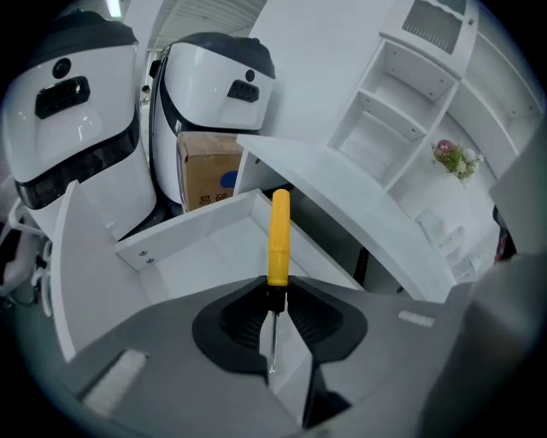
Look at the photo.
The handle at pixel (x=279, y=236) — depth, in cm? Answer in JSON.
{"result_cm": 11.0}
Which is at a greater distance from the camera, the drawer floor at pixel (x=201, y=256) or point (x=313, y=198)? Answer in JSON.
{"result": "drawer floor at pixel (x=201, y=256)"}
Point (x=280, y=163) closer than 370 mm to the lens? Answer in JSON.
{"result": true}
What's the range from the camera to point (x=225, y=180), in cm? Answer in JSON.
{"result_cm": 36.7}
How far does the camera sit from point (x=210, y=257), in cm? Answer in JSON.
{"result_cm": 24.2}
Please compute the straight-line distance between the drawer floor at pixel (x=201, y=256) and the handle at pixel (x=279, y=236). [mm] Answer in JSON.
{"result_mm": 210}
